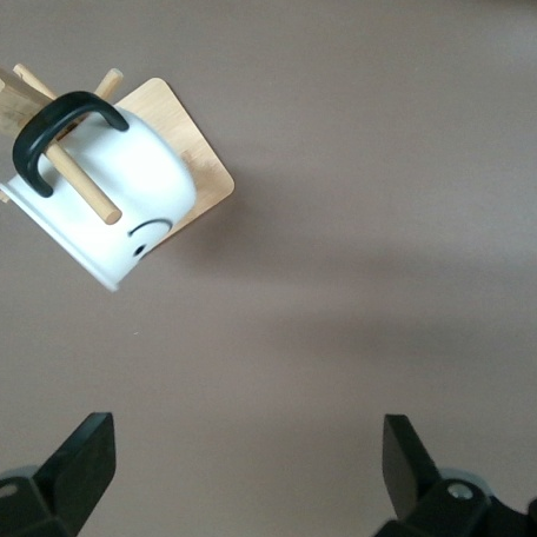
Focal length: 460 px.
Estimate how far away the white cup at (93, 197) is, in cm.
27.3
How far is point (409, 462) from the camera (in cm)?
12.0
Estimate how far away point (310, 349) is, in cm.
57.5
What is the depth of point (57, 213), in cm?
25.7
